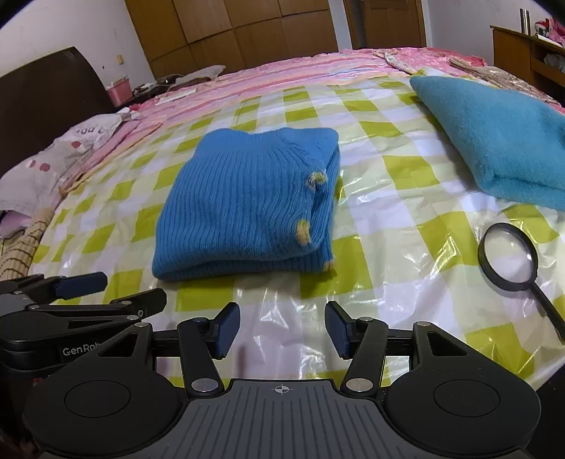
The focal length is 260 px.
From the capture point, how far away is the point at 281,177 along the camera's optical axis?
0.215 meters

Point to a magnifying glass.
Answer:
[510, 261]

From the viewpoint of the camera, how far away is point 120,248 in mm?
301

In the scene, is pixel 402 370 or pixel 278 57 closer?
pixel 402 370

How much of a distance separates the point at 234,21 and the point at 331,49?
894mm

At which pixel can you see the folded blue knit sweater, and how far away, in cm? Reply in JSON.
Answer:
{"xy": [247, 208], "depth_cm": 20.9}

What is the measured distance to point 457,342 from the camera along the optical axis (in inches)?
2.69

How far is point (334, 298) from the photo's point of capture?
19.0 cm

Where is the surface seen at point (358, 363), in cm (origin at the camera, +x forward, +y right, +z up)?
(6.6, 2.1, -3.3)

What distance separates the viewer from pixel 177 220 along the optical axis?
0.752ft

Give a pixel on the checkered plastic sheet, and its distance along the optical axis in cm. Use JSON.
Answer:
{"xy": [381, 198], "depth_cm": 25.1}

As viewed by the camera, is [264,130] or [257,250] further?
[264,130]

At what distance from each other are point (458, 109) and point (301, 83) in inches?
20.18

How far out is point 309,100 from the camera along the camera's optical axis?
48.0cm

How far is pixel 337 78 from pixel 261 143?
0.524 m

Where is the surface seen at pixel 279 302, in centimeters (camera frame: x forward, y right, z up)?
(19.8, -0.3, -4.6)

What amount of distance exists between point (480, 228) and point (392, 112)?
0.931 ft

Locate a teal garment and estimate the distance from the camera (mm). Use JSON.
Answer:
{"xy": [494, 131], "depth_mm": 193}

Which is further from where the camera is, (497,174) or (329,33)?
(329,33)

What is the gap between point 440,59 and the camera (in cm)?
71.8

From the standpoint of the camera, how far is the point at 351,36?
2109 mm
